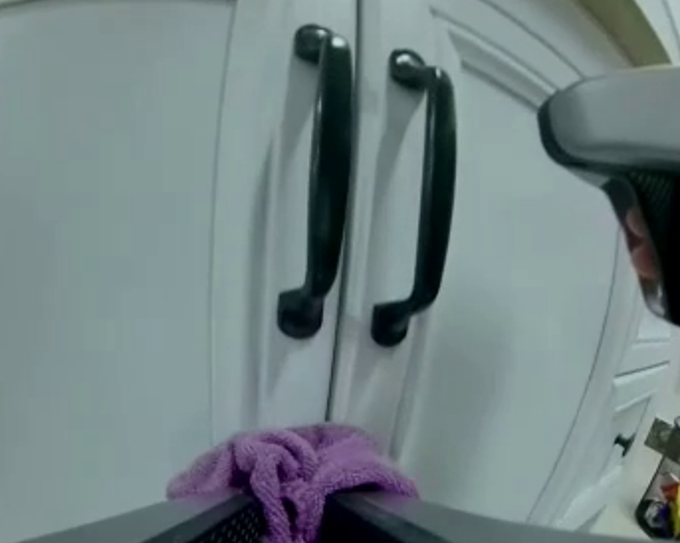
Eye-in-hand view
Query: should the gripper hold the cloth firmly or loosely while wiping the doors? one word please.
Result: firmly
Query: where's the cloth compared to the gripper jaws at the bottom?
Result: the cloth is held between the gripper jaws.
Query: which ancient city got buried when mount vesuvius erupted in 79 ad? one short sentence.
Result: pompeii was buried by the eruption of mount vesuvius.
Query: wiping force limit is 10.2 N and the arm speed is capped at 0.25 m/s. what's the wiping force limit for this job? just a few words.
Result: 10.2 N
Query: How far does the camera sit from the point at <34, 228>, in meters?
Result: about 0.078 meters
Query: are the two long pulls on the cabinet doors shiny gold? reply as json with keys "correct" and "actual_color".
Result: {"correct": false, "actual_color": "black"}
